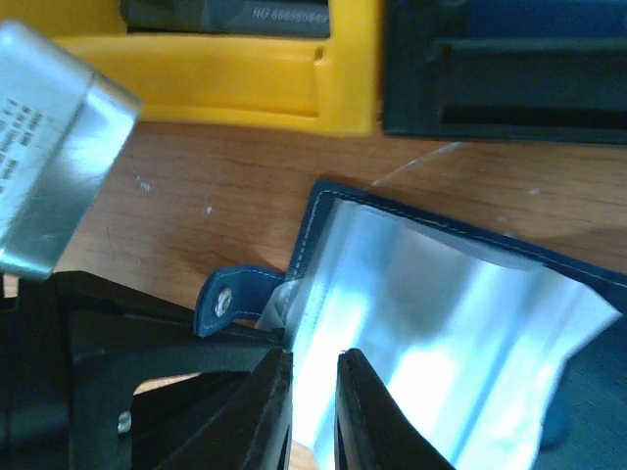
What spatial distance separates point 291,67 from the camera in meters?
0.10

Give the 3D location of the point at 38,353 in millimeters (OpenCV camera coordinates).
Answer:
(-59, 26, 81)

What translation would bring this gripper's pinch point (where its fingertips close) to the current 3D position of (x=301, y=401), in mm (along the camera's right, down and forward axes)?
(-6, 33, 53)

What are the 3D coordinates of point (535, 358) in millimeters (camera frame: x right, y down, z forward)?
(73, 41, 125)

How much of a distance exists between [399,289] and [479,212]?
39 millimetres

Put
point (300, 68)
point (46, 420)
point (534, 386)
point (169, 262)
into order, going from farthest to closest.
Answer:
point (169, 262) → point (534, 386) → point (300, 68) → point (46, 420)

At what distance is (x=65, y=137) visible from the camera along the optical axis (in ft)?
0.24

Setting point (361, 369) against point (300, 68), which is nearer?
point (361, 369)

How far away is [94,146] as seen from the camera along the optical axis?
7.9 cm

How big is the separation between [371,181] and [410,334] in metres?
0.06

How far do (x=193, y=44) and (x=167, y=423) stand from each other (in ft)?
0.40

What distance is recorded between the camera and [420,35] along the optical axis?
0.08 m

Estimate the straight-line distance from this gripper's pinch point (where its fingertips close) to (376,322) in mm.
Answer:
47

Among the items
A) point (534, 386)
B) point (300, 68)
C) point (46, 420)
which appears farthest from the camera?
point (534, 386)

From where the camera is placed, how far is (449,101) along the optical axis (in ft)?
0.31

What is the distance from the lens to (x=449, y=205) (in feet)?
0.45

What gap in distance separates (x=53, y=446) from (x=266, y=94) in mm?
94

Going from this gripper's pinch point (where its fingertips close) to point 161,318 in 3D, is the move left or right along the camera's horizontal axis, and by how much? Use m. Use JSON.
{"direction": "left", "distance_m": 0.050}

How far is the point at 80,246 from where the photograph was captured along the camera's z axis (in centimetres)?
17.7

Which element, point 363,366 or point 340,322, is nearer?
point 363,366

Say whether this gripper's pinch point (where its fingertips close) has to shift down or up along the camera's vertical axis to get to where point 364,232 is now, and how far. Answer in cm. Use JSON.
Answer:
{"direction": "up", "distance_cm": 3.3}

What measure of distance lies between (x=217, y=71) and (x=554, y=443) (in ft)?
0.55

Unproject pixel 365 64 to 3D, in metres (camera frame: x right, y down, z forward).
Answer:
(0.012, -0.040, 0.090)

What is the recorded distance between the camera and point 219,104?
115 mm

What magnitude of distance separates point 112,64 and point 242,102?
41mm

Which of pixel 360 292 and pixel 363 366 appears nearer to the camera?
pixel 363 366

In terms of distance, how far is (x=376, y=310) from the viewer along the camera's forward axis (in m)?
0.14
